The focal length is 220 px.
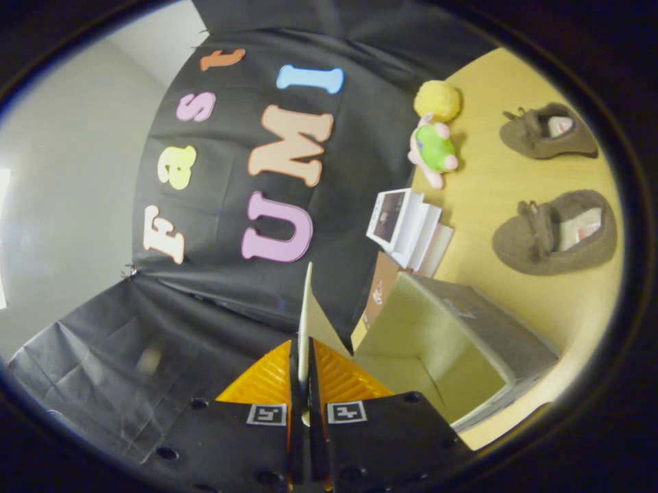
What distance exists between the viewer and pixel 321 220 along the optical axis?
2.999ft

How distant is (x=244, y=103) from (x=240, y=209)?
1.868 feet

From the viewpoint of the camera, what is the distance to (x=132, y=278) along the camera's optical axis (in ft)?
2.776

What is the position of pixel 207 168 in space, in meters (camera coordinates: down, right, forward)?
(-0.400, -0.518, 0.825)

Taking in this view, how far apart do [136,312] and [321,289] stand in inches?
34.36

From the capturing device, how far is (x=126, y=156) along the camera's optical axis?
76.4 centimetres

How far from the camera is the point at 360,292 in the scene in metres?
1.007

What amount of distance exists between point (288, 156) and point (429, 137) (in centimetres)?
57.2

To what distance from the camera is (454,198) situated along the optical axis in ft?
1.573

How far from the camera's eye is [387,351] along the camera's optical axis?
373mm

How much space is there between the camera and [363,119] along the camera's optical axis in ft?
2.568

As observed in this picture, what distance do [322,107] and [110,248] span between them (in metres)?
1.507

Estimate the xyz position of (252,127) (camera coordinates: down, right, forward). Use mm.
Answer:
(-583, -302, 784)

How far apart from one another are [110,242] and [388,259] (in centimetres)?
153.0

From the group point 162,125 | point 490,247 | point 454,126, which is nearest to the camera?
point 490,247

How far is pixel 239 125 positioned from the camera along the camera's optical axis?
77.8 centimetres

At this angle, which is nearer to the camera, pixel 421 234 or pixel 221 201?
pixel 421 234

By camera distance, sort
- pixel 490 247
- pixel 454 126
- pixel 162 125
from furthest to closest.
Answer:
pixel 162 125, pixel 454 126, pixel 490 247

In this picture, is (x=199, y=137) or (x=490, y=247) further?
(x=199, y=137)

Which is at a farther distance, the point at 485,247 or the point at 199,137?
the point at 199,137

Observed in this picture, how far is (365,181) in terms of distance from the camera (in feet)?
2.841

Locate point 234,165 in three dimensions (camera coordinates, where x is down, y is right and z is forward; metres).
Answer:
(-0.399, -0.387, 0.829)

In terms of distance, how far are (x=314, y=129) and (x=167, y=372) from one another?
3.926 feet
